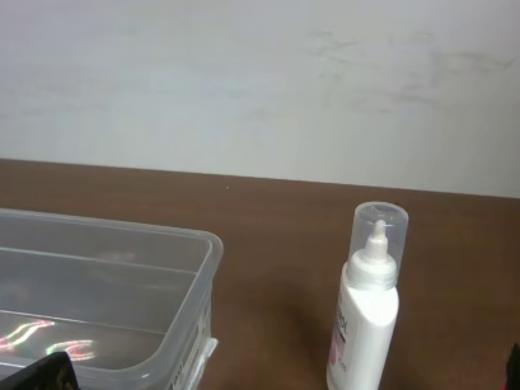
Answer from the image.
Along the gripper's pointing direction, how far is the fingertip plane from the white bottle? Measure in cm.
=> 11.8
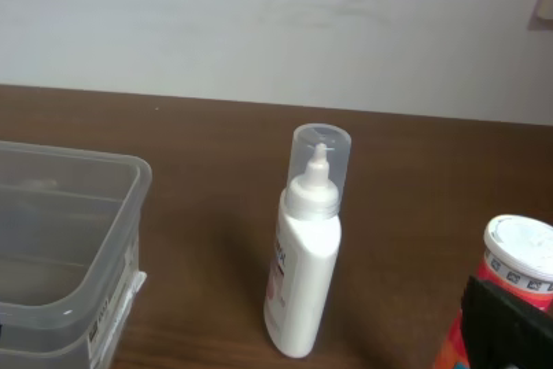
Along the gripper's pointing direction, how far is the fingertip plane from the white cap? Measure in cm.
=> 6.8
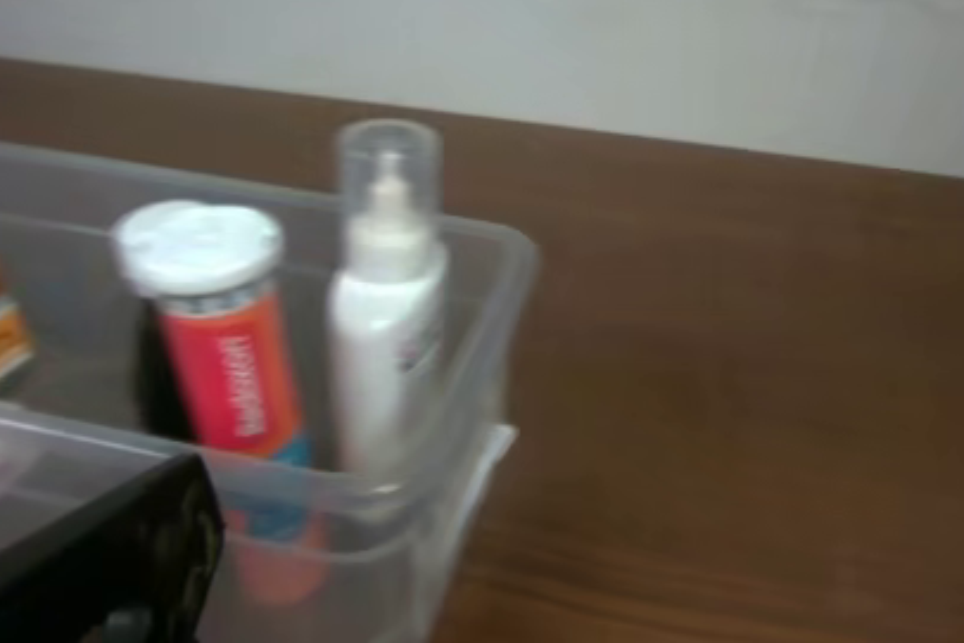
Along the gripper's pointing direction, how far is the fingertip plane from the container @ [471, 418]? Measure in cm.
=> 11.1
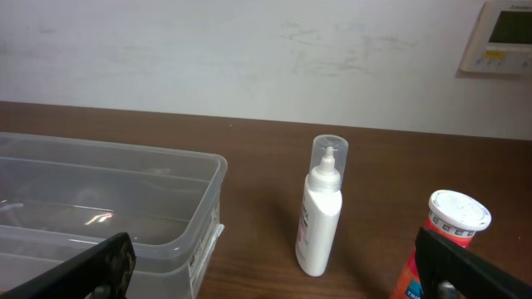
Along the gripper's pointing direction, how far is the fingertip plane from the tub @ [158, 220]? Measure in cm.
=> 19.6
